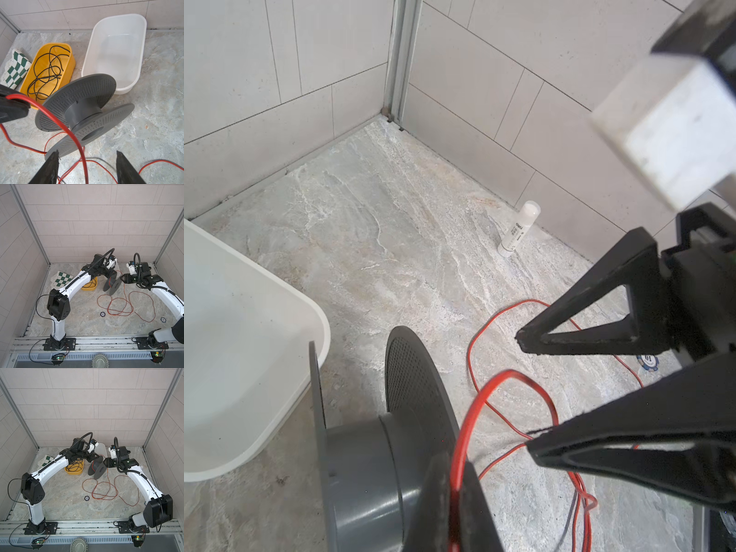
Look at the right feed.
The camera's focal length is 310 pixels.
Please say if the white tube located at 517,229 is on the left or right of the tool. right
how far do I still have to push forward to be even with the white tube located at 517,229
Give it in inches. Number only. 15.4
